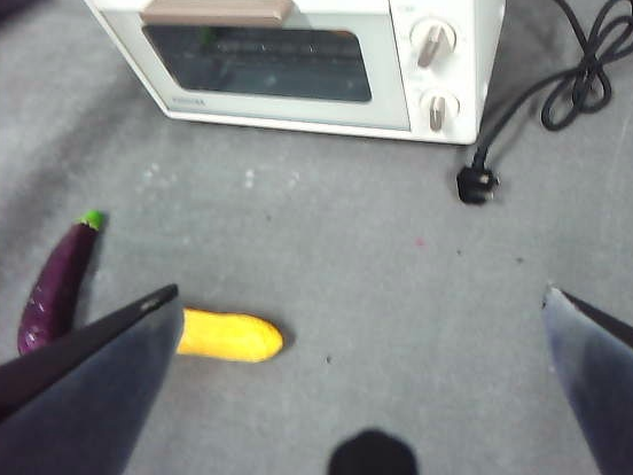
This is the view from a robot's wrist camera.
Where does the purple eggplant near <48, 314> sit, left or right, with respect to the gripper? left
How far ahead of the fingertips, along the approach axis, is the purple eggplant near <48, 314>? 280 mm
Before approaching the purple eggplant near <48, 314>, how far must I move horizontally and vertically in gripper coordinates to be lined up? left 281 mm, down 193 mm
